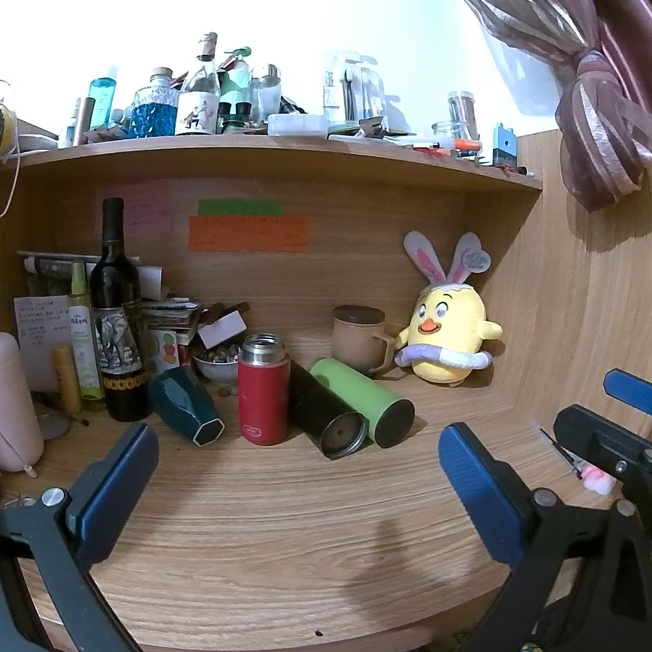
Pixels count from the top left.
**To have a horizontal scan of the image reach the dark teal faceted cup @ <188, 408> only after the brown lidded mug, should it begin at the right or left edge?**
right

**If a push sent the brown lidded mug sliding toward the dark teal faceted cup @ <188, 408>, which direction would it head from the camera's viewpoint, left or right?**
left

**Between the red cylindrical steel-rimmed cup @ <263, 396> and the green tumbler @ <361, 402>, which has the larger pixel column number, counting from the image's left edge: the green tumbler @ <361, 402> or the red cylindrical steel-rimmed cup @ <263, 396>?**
the green tumbler

